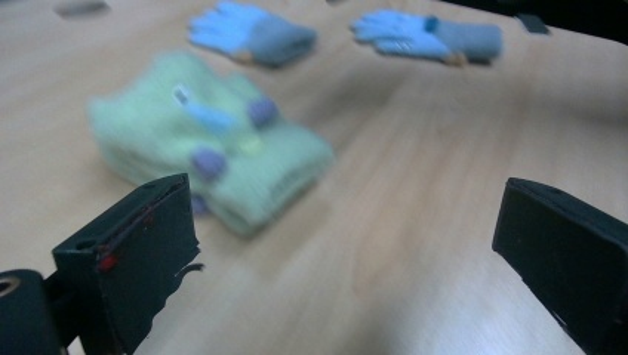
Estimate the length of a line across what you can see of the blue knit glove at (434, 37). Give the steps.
Real span ≈ 13.7 cm
Edges: (351, 27), (501, 46)
Apparent span = √((501 − 351)² + (46 − 27)²) = 151 px
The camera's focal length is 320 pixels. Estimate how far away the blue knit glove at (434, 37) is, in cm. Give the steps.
Depth = focal length × real span ÷ apparent span = 320 × 13.7 ÷ 151 = 29.0 cm
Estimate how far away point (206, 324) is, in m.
0.132
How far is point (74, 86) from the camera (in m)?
0.245
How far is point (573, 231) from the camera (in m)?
0.069
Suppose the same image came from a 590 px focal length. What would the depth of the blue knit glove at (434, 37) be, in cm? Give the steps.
Depth = focal length × real span ÷ apparent span = 590 × 13.7 ÷ 151 = 53.5 cm
